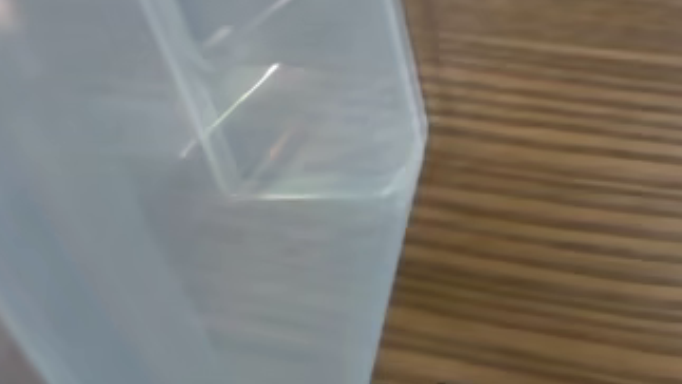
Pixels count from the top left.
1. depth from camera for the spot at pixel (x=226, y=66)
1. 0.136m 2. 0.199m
2. 0.199m
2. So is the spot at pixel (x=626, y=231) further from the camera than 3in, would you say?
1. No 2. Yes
2. Yes
